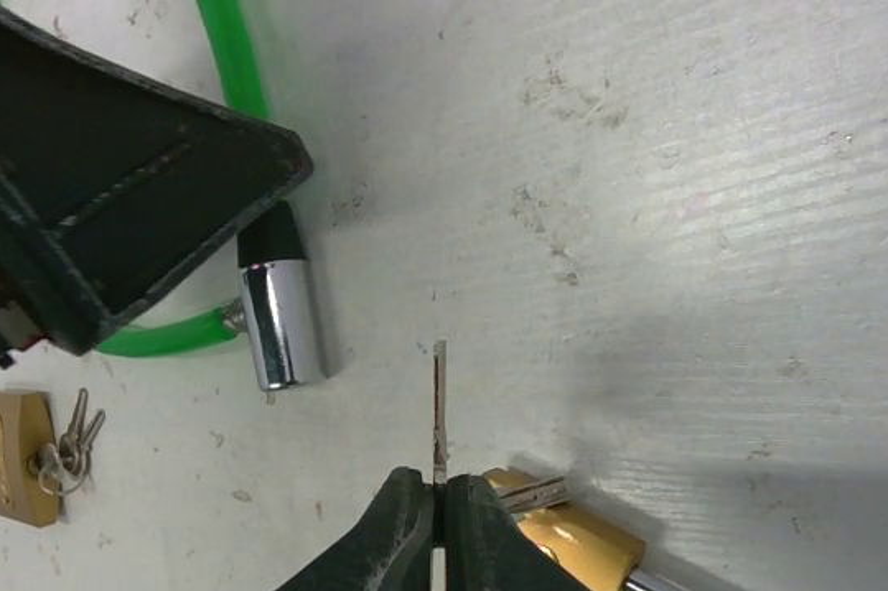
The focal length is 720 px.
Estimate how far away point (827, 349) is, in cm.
14.8
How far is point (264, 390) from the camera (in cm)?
23.3
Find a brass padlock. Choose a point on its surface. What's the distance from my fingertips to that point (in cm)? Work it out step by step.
Where the fingertips would meet: at (438, 481), depth ≈ 14.9 cm
Brass padlock: at (14, 410), depth ≈ 34.4 cm
Ahead = object depth - fingertip depth = 34.4 - 14.9 = 19.5 cm
Right of the fingertips ≈ -21.0 cm
Down from the fingertips ≈ -1.0 cm
Straight-line distance = √(ahead² + right² + down²) = √(19.5² + (-21.0)² + (-1.0)²) = 28.7 cm
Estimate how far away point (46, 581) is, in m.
0.386
